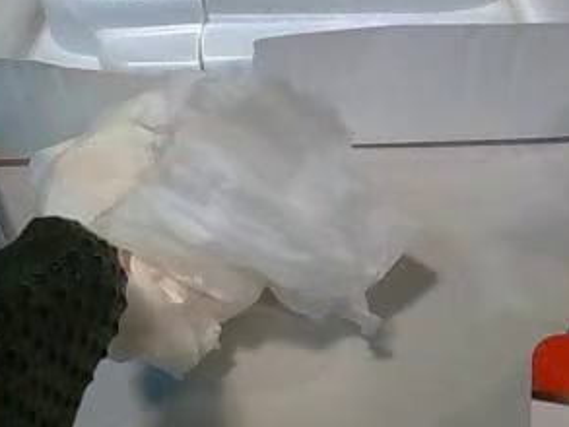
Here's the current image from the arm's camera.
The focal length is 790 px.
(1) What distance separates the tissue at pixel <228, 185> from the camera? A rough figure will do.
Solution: The camera is separated from the tissue at pixel <228, 185> by 12 cm.
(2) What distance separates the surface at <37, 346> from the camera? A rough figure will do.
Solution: The camera is separated from the surface at <37, 346> by 8 cm.
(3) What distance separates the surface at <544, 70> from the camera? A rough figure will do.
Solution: The camera is separated from the surface at <544, 70> by 17 cm.
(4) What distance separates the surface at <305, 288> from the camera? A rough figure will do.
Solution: The camera is separated from the surface at <305, 288> by 12 cm.
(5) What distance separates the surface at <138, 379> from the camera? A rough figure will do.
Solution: The camera is separated from the surface at <138, 379> by 14 cm.
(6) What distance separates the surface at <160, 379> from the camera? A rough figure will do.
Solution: The camera is separated from the surface at <160, 379> by 14 cm.
